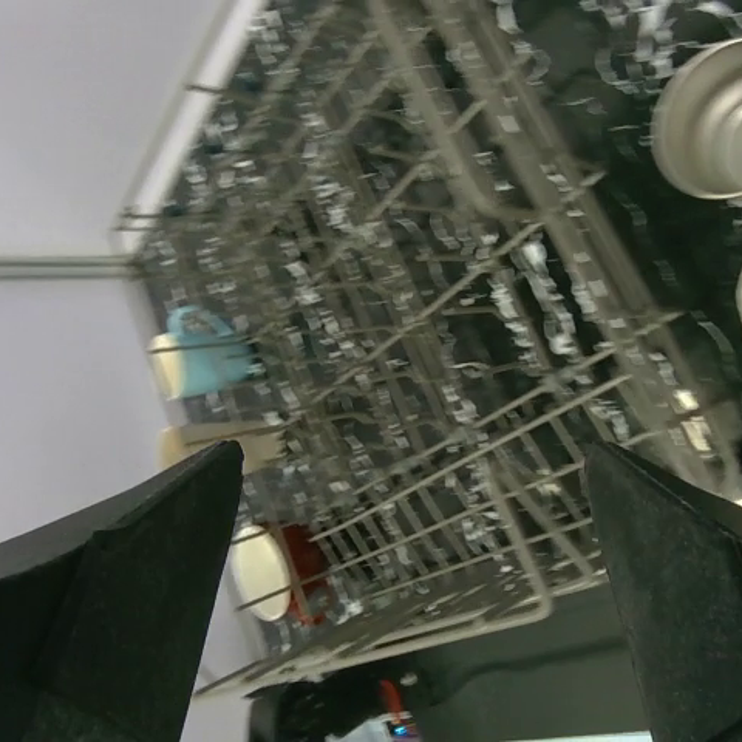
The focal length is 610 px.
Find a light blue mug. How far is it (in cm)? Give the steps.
Pixel: (194, 362)
Endpoints: (179, 310), (215, 392)
Apparent size = √((215 − 179)² + (392 − 310)²) = 90 px
Physical size ≈ 11.2 cm
Depth = focal length × physical size / apparent size = 610 × 11.2 / 90 = 75.9 cm
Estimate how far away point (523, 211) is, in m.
0.490
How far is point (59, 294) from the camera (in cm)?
99.9
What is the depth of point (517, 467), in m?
0.528
